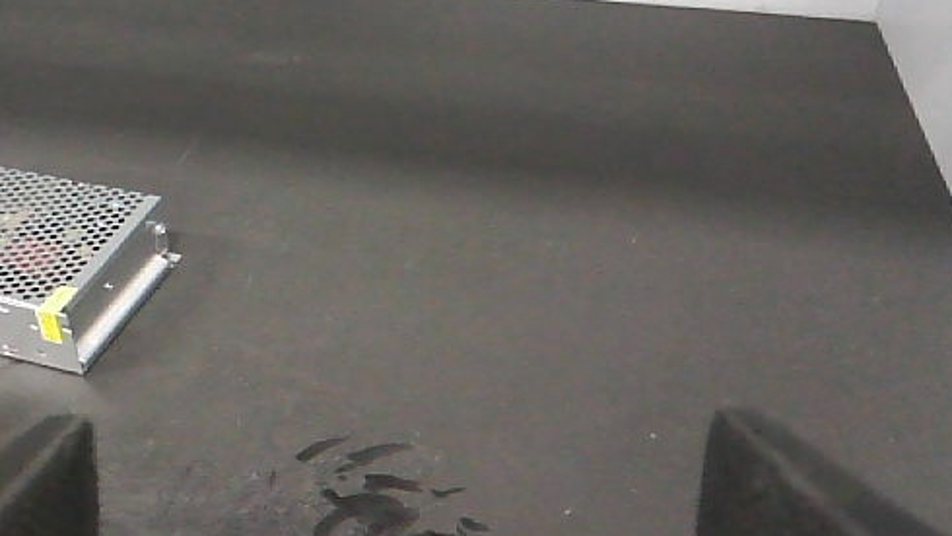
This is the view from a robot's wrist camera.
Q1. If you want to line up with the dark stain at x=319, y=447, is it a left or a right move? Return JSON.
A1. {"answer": "left"}

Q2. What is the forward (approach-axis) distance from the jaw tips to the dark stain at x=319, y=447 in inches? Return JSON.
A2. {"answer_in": 10.4}

